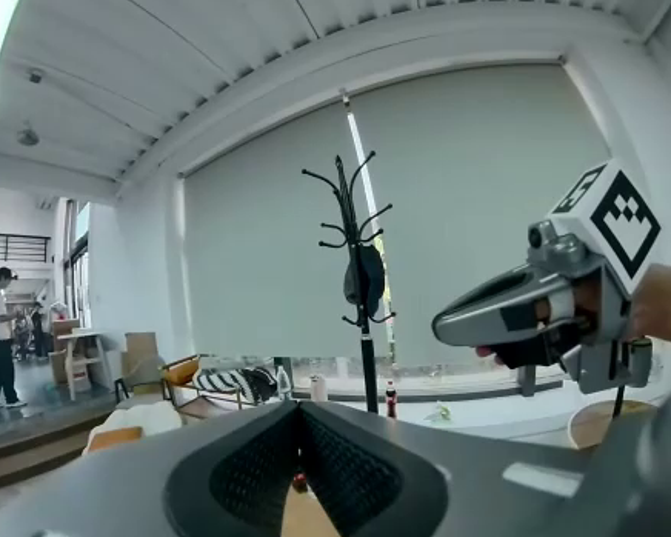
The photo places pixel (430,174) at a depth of 1.42 m.
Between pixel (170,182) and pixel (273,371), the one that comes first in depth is pixel (273,371).
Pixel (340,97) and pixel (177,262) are 2.02 m apart.
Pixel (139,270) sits 1.98 m from the camera.
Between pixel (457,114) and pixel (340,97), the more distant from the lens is pixel (340,97).
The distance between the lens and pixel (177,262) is 1.93 m.
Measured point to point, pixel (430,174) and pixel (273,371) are 1.81 m apart.
